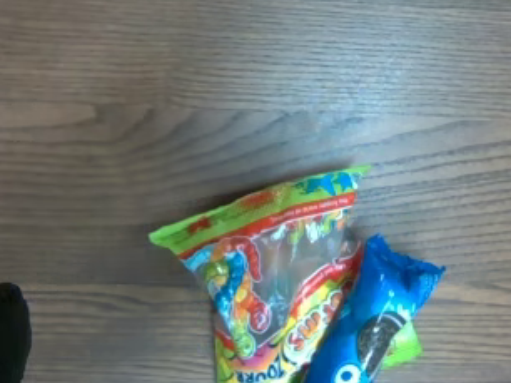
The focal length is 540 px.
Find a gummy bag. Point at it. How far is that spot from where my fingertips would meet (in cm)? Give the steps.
Where the fingertips would meet: at (301, 316), depth ~ 9.5 cm
Gummy bag: at (268, 248), depth ~ 32.9 cm
Ahead = object depth - fingertip depth = 32.9 - 9.5 = 23.4 cm
Right of the fingertips ~ -2.3 cm
Down from the fingertips ~ 4.1 cm
Straight-line distance = sqrt(ahead**2 + right**2 + down**2) = sqrt(23.4**2 + (-2.3)**2 + 4.1**2) = 23.9 cm
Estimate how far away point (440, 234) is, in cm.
39.8
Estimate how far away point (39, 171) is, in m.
0.370
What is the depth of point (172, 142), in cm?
38.0
